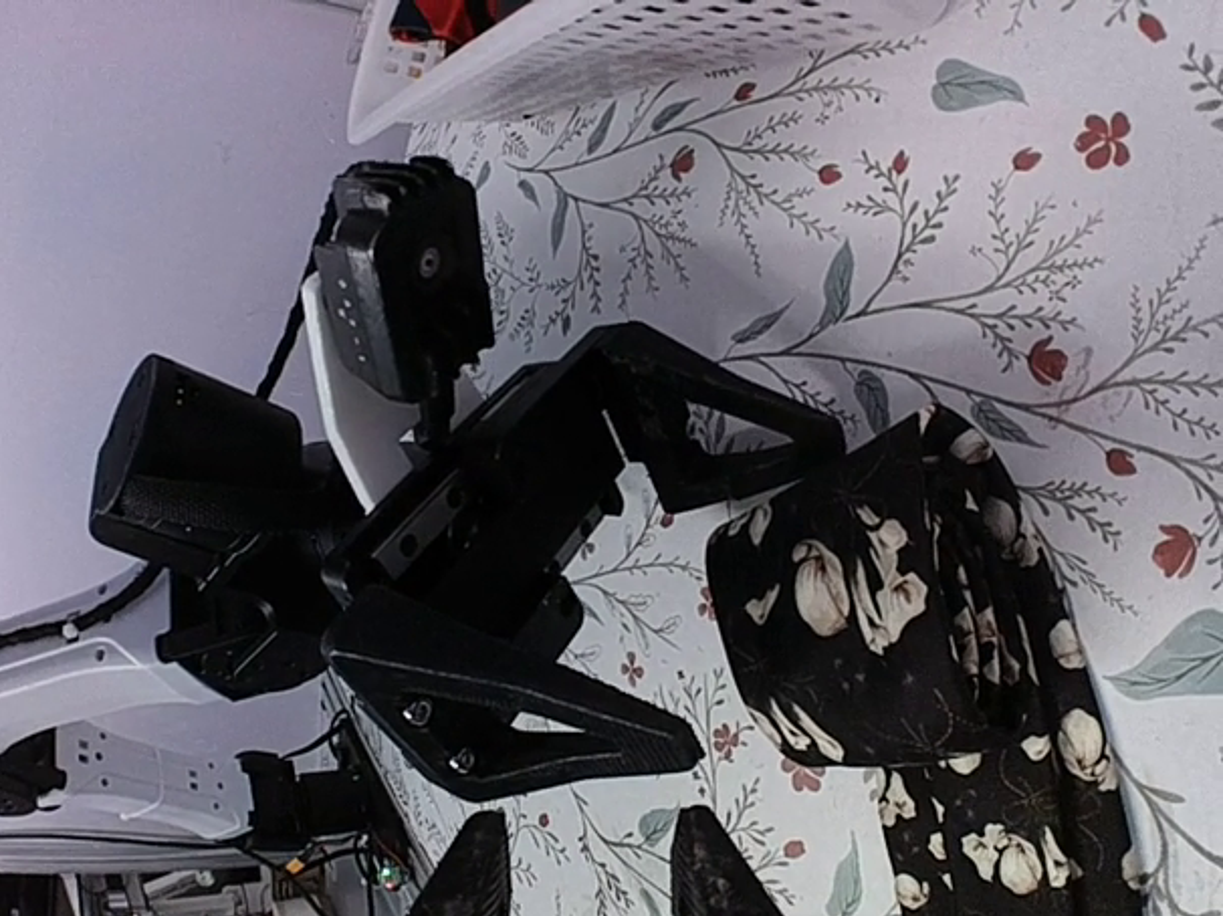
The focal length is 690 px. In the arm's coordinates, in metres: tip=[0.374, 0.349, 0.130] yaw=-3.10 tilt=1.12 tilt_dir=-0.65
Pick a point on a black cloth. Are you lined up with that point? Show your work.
Black cloth: at (897, 630)
Going straight down, the gripper lands at: (876, 746)
Error right in the picture ≈ 0.010 m
Error up in the picture ≈ 0.026 m
Picture right, in the arm's axes = (cos(yaw), sin(yaw)) = (cos(-3.10), sin(-3.10)) = (-0.999, -0.042)
Picture up, in the arm's axes = (-sin(yaw), cos(yaw)) = (0.042, -0.999)
Move = error right * picture right + error up * picture up = 0.010 * (-0.999, -0.042) + 0.026 * (0.042, -0.999) = (-0.009, -0.026) m
New position = tip + move = (0.374, 0.349) + (-0.009, -0.026) = (0.365, 0.323) m
Length of the move = sqrt((-0.009)^2 + (-0.026)^2) = 0.028 m
Lined up (within 0.02 m)? 0.028 >= 0.02, so no
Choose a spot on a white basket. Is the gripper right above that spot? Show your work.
White basket: at (566, 51)
Going straight down, the gripper lands at: (876, 746)
Error right in the picture ≈ -0.062 m
Error up in the picture ≈ 0.212 m
Picture right, in the arm's axes = (cos(yaw), sin(yaw)) = (cos(-3.10), sin(-3.10)) = (-0.999, -0.042)
Picture up, in the arm's axes = (-sin(yaw), cos(yaw)) = (0.042, -0.999)
Move = error right * picture right + error up * picture up = -0.062 * (-0.999, -0.042) + 0.212 * (0.042, -0.999) = (0.071, -0.209) m
New position = tip + move = (0.374, 0.349) + (0.071, -0.209) = (0.445, 0.140) m
Length of the move = sqrt(0.071^2 + (-0.209)^2) = 0.221 m
Lined up (within 0.02 m)? 0.221 >= 0.02, so no
